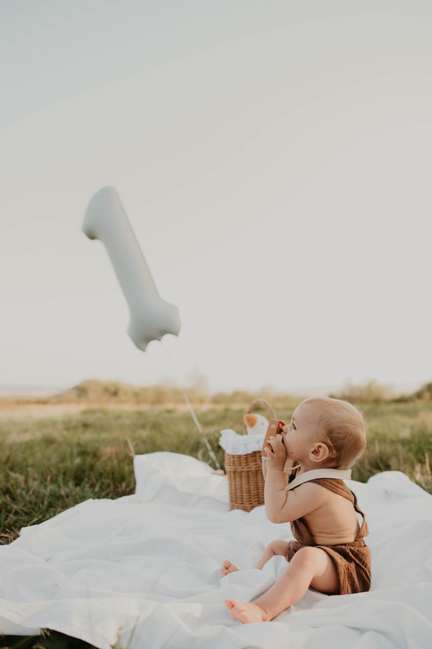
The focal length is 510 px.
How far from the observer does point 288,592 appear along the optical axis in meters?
1.60

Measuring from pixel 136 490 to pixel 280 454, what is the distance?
1.72 m

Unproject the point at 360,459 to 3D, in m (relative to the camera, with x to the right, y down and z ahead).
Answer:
(1.03, 0.97, 3.62)

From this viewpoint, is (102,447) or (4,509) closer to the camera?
(4,509)

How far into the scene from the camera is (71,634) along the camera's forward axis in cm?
152

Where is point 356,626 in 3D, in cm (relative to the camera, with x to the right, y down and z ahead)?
(41, 89, 149)

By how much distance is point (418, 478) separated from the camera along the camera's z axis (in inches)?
123

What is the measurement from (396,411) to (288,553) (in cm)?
526

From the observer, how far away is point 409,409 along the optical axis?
6.70 meters

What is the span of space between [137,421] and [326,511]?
4452 mm

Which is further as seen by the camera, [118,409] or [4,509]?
[118,409]

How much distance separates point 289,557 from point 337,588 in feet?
0.63

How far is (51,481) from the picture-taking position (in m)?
3.37

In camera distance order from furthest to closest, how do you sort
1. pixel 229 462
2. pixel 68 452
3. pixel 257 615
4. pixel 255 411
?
pixel 255 411, pixel 68 452, pixel 229 462, pixel 257 615

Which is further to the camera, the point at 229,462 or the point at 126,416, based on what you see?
the point at 126,416

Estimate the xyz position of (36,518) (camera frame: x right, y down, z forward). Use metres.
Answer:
(-0.99, 1.08, 2.80)

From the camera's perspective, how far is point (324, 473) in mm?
1763

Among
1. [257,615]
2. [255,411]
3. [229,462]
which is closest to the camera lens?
[257,615]

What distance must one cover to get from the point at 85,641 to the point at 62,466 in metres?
2.06

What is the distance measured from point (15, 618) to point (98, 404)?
5782 millimetres

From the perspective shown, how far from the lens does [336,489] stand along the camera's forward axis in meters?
1.76

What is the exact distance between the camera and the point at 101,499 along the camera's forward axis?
2.98 m

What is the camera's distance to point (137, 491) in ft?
10.4
